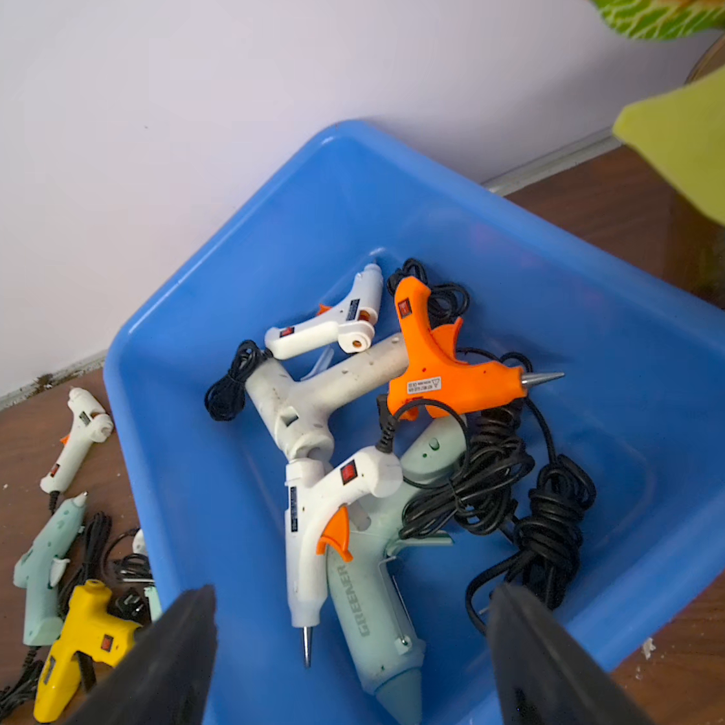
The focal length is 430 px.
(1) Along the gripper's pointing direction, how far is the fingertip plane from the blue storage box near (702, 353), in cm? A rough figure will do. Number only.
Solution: 11
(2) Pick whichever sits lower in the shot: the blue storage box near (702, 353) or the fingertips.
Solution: the fingertips
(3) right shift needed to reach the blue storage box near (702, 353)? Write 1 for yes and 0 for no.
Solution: 1
